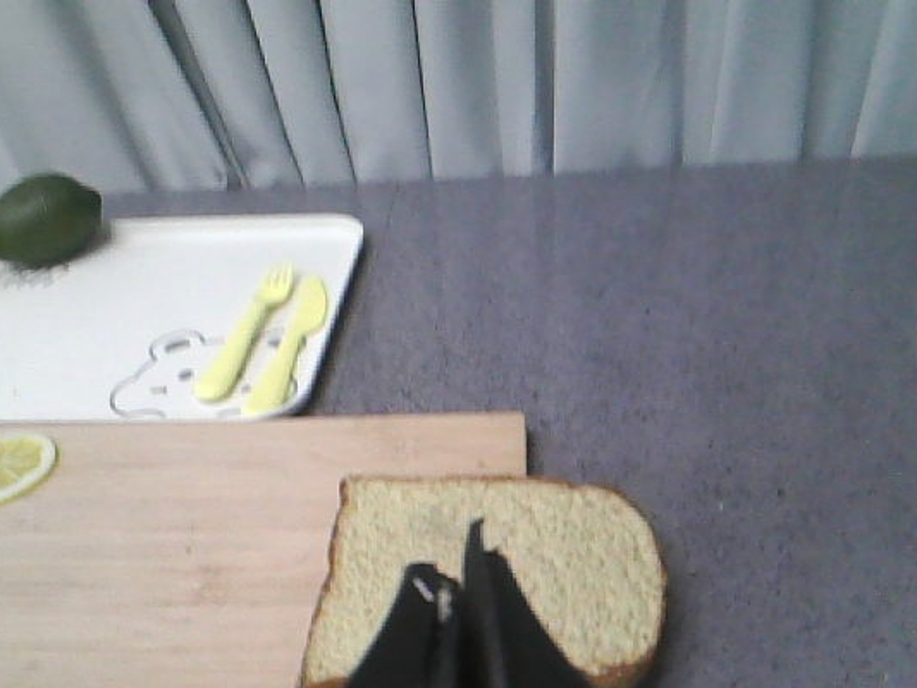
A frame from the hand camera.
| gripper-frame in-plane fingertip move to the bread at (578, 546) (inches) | right: 2, down: 5 |
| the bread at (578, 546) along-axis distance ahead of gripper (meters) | 0.21 |
